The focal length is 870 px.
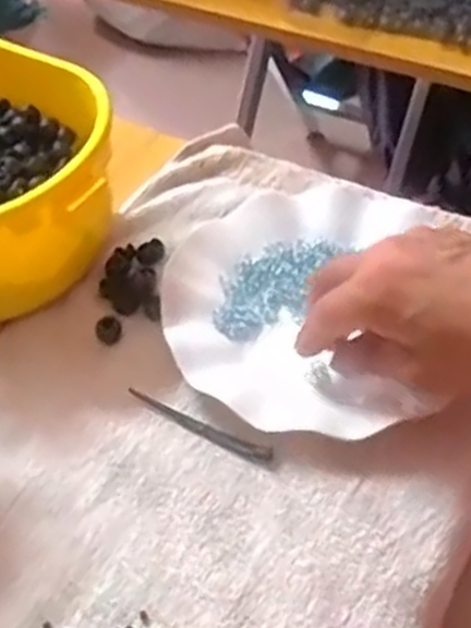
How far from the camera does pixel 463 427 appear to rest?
44.6cm

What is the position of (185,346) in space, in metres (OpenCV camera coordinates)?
(-0.029, 0.018, 0.494)

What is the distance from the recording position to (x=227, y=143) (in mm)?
635

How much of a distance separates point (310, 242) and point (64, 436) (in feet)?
0.644

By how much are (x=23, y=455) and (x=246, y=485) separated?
121mm

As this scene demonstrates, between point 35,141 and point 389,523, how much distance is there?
316 millimetres

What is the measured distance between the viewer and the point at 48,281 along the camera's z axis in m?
0.504

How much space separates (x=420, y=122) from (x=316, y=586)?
816mm

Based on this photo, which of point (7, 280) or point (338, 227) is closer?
point (7, 280)

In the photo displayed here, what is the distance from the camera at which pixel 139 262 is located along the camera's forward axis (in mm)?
552

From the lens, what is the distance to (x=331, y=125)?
142.7cm

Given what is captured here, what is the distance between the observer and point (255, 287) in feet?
1.752

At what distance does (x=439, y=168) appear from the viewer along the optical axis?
1149 mm

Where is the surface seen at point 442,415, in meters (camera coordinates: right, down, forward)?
(0.104, 0.051, 0.448)

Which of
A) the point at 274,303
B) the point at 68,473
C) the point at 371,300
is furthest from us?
the point at 274,303

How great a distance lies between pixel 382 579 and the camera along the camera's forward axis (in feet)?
1.362

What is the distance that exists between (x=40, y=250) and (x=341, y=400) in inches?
7.32

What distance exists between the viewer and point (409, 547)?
1.408 ft

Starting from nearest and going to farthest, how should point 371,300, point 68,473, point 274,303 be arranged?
point 371,300 < point 68,473 < point 274,303

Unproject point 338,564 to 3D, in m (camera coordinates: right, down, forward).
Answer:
(0.049, 0.120, 0.422)

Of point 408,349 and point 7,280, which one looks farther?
point 7,280

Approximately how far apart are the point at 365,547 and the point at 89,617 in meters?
0.136
